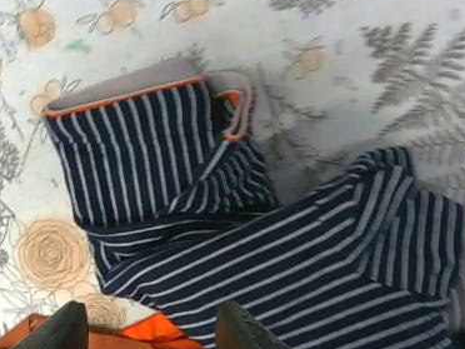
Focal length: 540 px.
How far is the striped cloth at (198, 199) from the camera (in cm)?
24.3
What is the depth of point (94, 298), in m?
0.296
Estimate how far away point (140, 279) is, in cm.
25.1
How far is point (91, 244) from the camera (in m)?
0.280
